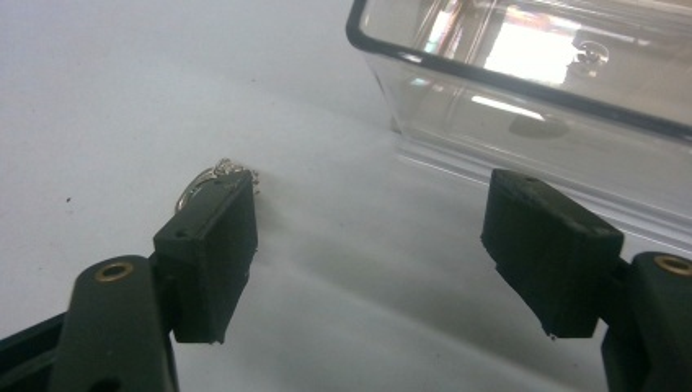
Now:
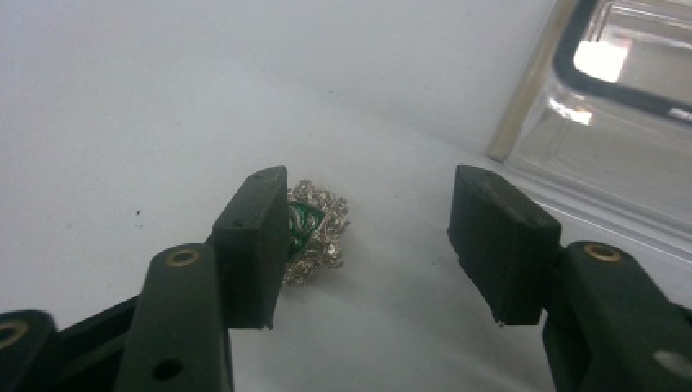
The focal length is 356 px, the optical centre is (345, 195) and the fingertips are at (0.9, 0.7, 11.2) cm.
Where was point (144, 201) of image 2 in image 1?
[74, 189]
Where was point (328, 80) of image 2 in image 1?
[251, 69]
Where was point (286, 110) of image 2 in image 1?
[211, 98]
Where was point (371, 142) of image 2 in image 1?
[288, 123]
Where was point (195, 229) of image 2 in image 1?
[126, 212]
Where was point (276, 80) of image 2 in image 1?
[202, 71]
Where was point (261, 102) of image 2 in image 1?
[188, 92]
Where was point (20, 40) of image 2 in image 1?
out of view
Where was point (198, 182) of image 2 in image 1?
[127, 168]
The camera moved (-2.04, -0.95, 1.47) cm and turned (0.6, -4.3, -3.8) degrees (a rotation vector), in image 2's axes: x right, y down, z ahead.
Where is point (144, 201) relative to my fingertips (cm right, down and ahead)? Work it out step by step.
Same point in image 1: (74, 189)
Lens distortion: small
With the camera's turn undone = (74, 189) rotated by (-0.6, 4.3, 3.8) degrees = (115, 177)
Parallax in x = 115 - 144 = -29 px
Pixels from centre = 115 - 345 = -230 px
Depth = (focal length * move right - pixels from centre * move ahead) / parallax = (356 * (-2.04) - (-230) * 1.47) / (-29) = (-726.24 - (-338.1)) / (-29) = -388.14 / (-29) = 13.4 cm
Right of the camera = (x - centre x) * depth / focal length = (144 - 345) * 13.4 / 356 = -7.6 cm
Down from the camera = (y - centre y) * depth / focal length = (201 - 195) * 13.4 / 356 = 0.2 cm
From the fingertips = (right, down, depth) - fingertips = (-7.6, 0.2, 13.4) - (0.9, 0.7, 11.2) = (-8.5, -0.5, 2.2) cm
Between the fingers? no
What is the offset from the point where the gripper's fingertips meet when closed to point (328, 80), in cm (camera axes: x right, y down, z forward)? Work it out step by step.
Same point in image 1: (251, 69)
Lens distortion: small
With the camera's turn undone = (251, 69) rotated by (-0.6, 4.3, 3.8) degrees = (288, 70)
Parallax in x = 288 - 328 = -40 px
Pixels from centre = 288 - 345 = -57 px
Depth = (focal length * move right - pixels from centre * move ahead) / parallax = (356 * (-2.04) - (-57) * 1.47) / (-40) = (-726.24 - (-83.79)) / (-40) = -642.45 / (-40) = 16.1 cm
Right of the camera = (x - centre x) * depth / focal length = (328 - 345) * 16.1 / 356 = -0.8 cm
Down from the camera = (y - centre y) * depth / focal length = (80 - 195) * 16.1 / 356 = -5.2 cm
From the fingertips = (right, down, depth) - fingertips = (-0.8, -5.2, 16.1) - (0.9, 0.7, 11.2) = (-1.7, -5.9, 4.9) cm
Between the fingers? no
